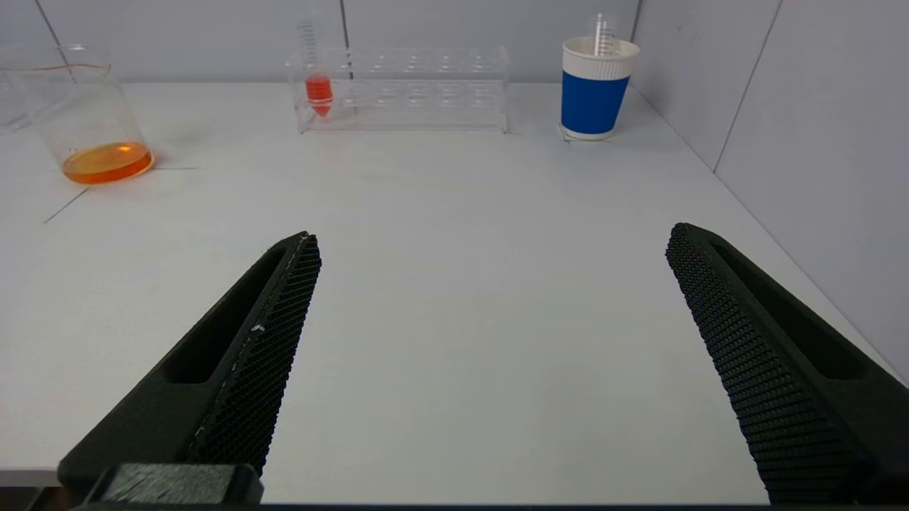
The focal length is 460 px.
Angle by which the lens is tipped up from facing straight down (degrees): 52
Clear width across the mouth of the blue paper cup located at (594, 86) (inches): 3
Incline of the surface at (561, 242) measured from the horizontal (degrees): 0
